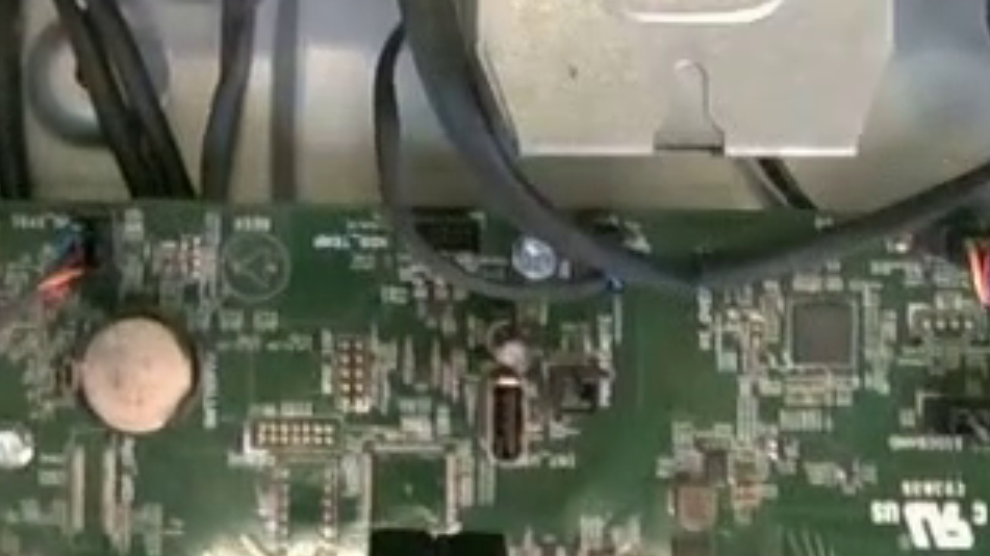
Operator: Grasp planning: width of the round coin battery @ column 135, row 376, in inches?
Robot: approx. 0.9 inches
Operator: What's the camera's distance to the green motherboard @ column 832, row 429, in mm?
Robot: approx. 221 millimeters
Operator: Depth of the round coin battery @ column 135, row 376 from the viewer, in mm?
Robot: approx. 218 millimeters
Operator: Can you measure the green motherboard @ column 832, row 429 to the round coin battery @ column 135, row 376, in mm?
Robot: approx. 124 millimeters
